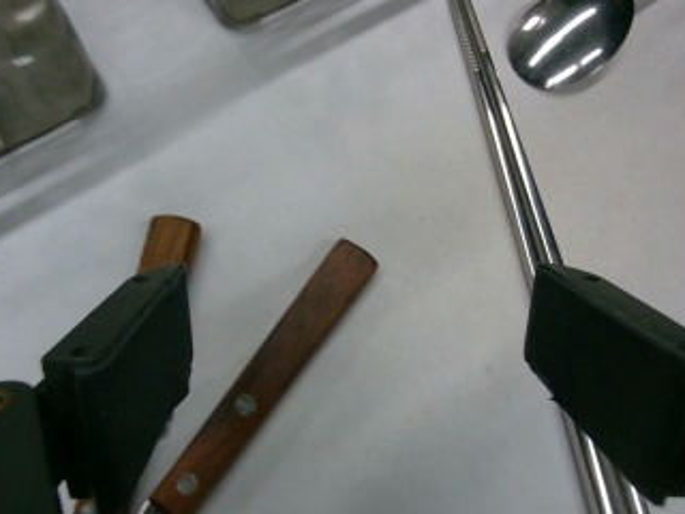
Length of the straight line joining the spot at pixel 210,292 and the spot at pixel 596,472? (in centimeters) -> roughly 14.0 centimeters
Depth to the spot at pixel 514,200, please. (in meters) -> roughly 0.176 meters
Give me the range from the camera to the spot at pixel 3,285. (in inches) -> roughly 5.7 inches
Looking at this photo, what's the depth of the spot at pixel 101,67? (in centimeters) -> roughly 16.8 centimeters
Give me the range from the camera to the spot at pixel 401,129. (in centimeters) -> roughly 17.8 centimeters
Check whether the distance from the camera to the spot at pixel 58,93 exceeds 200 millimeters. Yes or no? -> no
